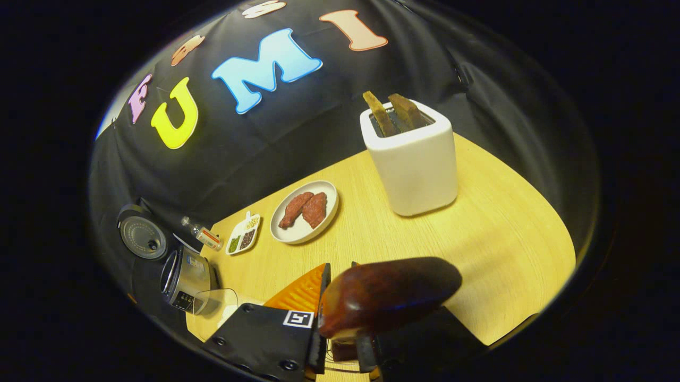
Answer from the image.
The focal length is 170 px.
From where the picture was taken, point [280, 121] is about 53.5cm away.
Taking depth into account, point [296, 305] and point [331, 80] are 65.0cm apart.
The real-world distance between point [290, 294] and point [230, 240] is approximately 56.6cm.
In this image, the depth of point [331, 80] is roughly 46.1cm.
The distance from the camera to point [298, 296] comes out to 9.1cm.
